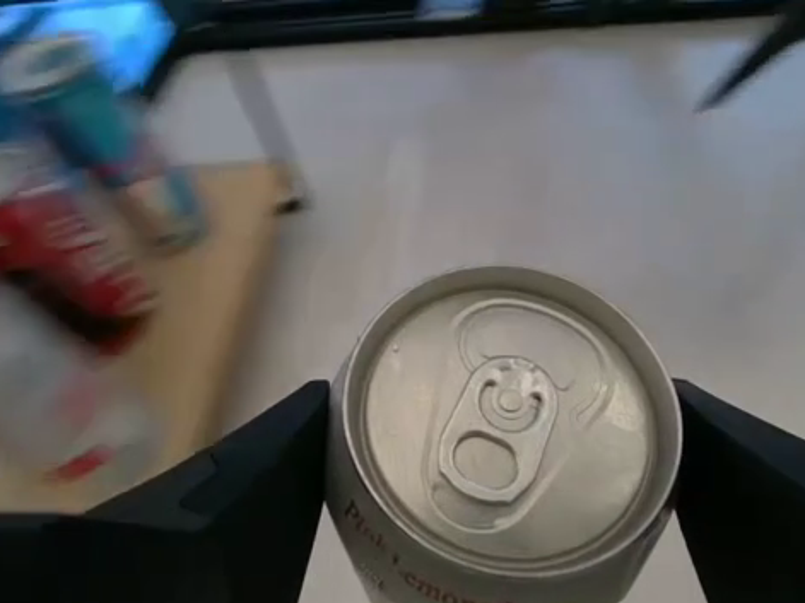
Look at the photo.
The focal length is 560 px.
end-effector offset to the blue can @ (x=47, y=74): left 20.2 cm, up 7.5 cm, forward 20.9 cm
